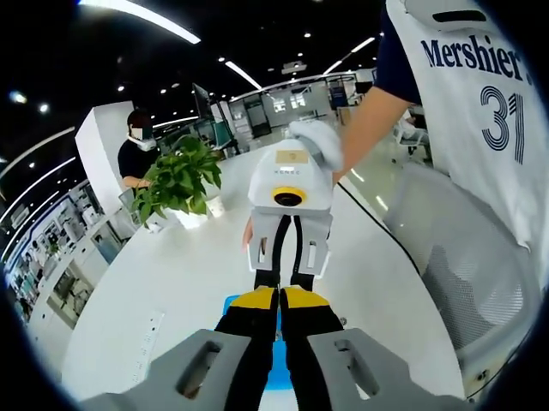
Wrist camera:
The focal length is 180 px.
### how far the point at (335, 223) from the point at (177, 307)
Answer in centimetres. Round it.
46 centimetres.

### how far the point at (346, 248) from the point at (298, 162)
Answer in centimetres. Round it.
31 centimetres.

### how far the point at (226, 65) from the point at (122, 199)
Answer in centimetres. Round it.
351 centimetres.

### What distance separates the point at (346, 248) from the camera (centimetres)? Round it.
38 centimetres.

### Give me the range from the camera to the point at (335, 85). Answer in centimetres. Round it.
461 centimetres.

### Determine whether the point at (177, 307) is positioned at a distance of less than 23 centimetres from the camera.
No.

